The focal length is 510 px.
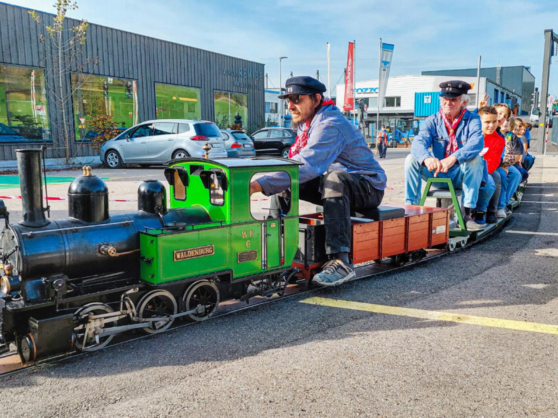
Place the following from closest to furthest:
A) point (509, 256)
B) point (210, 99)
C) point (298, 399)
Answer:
point (298, 399) → point (509, 256) → point (210, 99)

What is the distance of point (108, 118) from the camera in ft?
70.9

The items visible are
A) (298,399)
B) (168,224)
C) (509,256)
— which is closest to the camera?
(298,399)

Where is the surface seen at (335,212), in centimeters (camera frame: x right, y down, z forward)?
(50, 3, 446)

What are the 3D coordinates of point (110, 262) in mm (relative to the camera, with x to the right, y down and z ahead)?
(-1123, 354, 3479)

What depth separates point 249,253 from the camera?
3958 mm

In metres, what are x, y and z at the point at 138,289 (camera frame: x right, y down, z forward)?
(-0.94, 0.54, 3.49)

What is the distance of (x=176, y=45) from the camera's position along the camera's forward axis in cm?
2476

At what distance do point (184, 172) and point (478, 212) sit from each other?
4.40 meters

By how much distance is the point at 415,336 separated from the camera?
11.3ft

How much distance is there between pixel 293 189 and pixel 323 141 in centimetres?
63

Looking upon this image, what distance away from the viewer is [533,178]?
51.3ft

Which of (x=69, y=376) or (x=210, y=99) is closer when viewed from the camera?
(x=69, y=376)

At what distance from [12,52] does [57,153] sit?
3.80m

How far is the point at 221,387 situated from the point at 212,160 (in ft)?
5.58

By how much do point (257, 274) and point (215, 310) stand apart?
42 centimetres

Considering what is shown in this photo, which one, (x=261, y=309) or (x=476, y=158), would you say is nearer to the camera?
(x=261, y=309)

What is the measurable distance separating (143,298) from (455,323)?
2.21 m

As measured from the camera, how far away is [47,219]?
3.38 meters

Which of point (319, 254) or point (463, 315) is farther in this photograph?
point (319, 254)

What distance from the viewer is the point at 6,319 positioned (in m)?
3.08

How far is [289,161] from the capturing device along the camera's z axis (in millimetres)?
4176

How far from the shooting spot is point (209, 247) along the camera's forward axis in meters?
3.69
